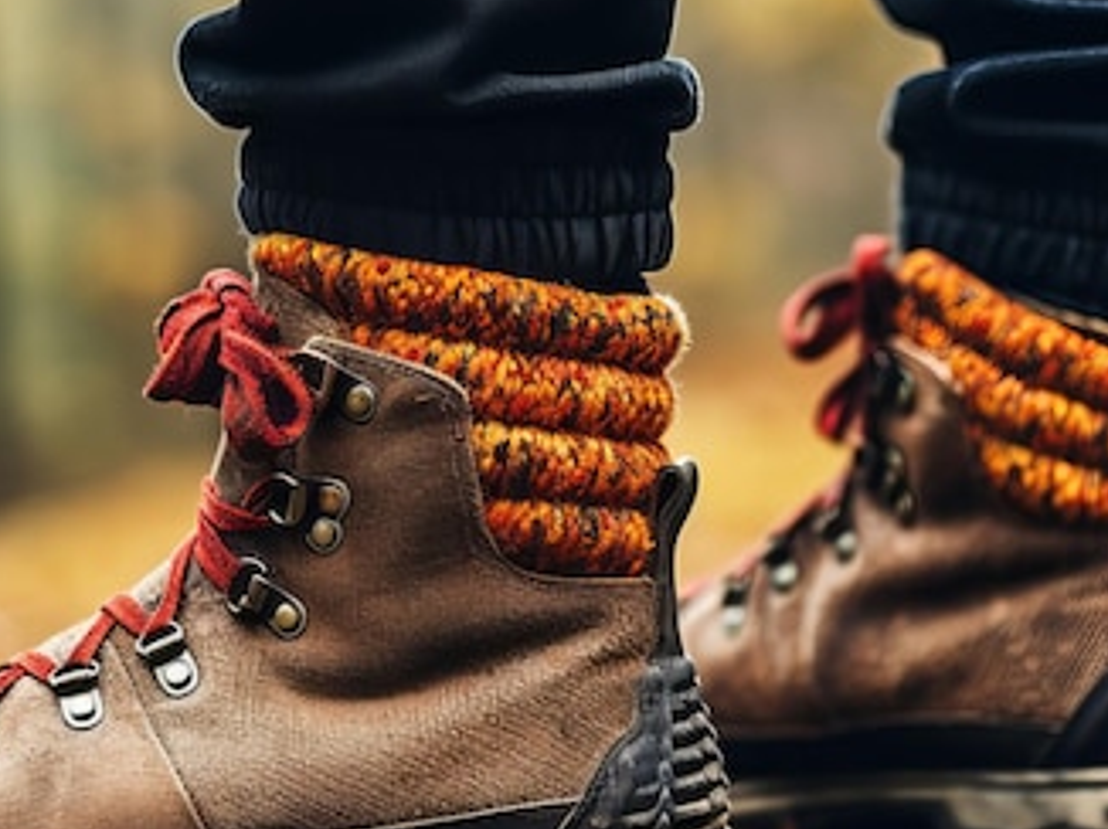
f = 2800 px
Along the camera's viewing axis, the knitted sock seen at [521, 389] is 0.74 metres out.
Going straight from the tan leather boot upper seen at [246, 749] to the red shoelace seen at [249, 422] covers 0.09 metres.
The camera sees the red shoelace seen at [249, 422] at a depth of 0.73 metres.
